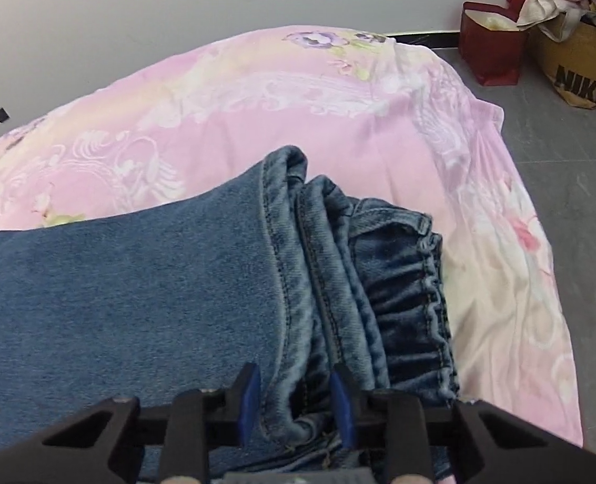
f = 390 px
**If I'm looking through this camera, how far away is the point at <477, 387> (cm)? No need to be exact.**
Its depth is about 20 centimeters.

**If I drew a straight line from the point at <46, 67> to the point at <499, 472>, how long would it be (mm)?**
Estimated: 2093 millimeters.

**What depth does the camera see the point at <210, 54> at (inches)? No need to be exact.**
The camera is 21 inches from the point at <210, 54>.

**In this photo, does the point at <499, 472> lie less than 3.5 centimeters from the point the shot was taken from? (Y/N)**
N

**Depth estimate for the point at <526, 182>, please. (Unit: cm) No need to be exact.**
It's about 104 centimeters away.

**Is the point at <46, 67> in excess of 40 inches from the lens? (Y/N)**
Y

